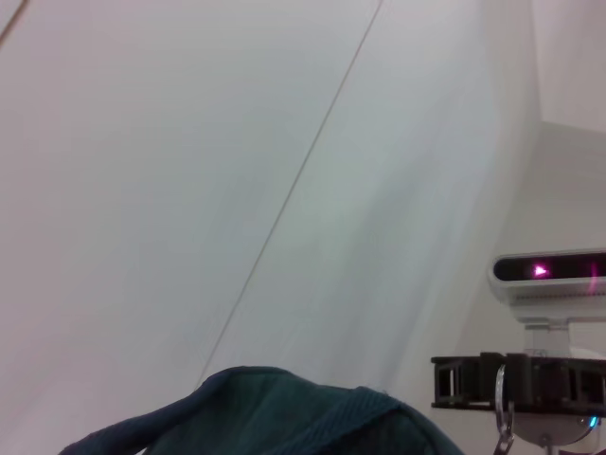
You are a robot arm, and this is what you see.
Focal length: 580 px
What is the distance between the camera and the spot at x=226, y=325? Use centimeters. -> 64.7 cm
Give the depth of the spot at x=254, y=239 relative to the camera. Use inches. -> 25.1 in
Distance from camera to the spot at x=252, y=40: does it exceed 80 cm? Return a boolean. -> False
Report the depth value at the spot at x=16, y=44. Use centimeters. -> 38.0 cm
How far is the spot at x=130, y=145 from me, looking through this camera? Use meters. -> 0.471 m
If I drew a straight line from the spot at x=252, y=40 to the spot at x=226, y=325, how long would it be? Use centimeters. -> 30.6 cm
